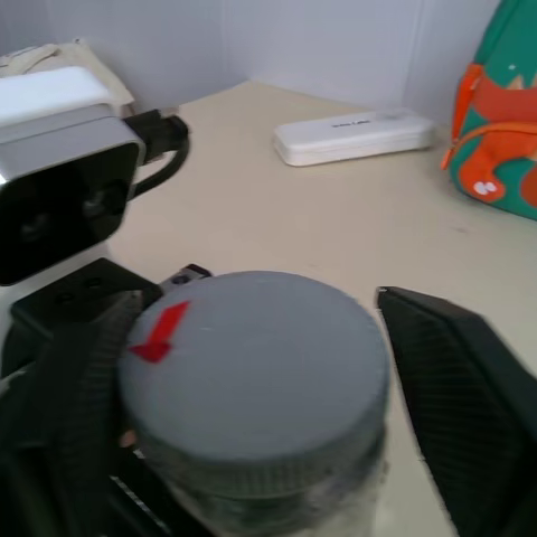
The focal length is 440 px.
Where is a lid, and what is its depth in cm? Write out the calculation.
Pixel: (255, 380)
Edge pixels: (122, 384), (387, 384)
Size in pixels = 387 - 122 = 265 px
True size ≈ 4.7 cm
Distance = focal length * true size / size in pixels = 440 * 4.7 / 265 = 7.8 cm
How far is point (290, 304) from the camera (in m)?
0.088
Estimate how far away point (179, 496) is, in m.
0.078
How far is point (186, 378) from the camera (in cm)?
7.9
